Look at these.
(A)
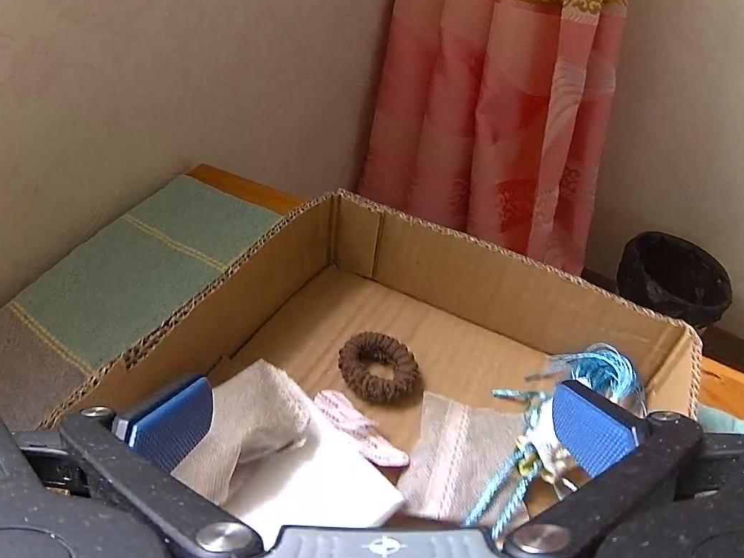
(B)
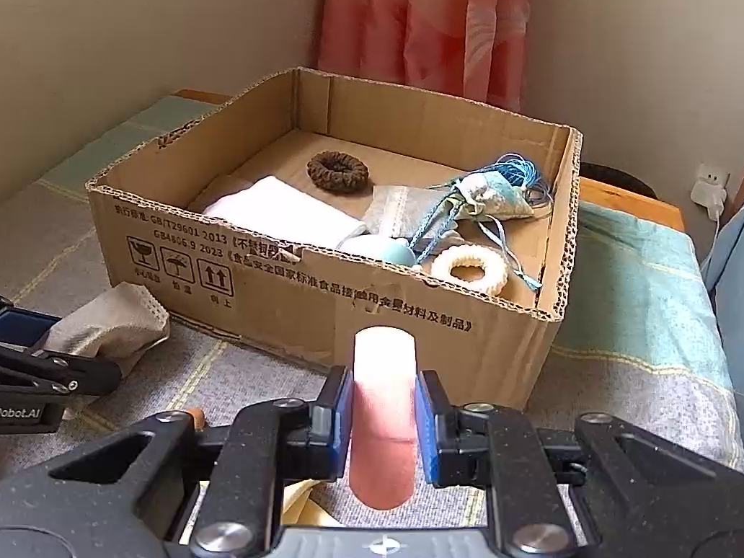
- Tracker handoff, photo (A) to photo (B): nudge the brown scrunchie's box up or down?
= up
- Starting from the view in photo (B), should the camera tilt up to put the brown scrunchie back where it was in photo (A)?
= yes
